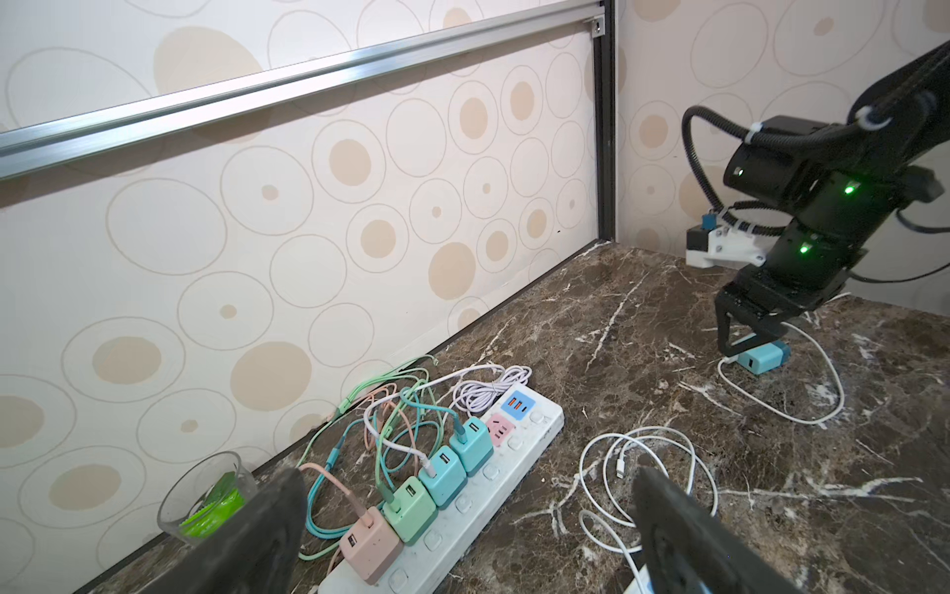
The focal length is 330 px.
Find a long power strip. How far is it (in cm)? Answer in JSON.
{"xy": [462, 519], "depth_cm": 33.3}
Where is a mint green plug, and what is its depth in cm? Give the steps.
Location: (411, 506)
Edges: (394, 493), (427, 527)
Size in the image = √((427 − 394)² + (527 − 493)²) = 47 px
Physical size ≈ 4.7 cm
Distance from the camera = focal length × physical size / size in the image = 330 × 4.7 / 47 = 33.0 cm
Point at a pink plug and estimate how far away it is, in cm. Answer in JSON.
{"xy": [367, 545], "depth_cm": 29.2}
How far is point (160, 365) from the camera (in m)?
0.42
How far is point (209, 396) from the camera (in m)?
0.46
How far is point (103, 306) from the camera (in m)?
0.37
